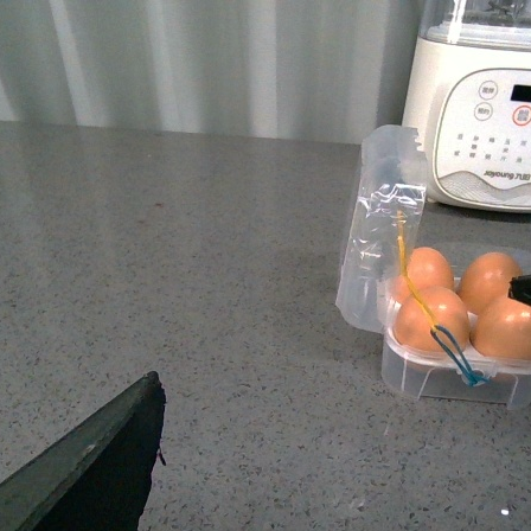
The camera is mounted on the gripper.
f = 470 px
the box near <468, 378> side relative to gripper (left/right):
Right.
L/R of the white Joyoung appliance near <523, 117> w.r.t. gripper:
Right.
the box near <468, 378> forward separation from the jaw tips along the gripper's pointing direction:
5.0 in.
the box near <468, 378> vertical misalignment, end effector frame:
4.1 in down.
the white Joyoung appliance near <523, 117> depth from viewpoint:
18.0 in.
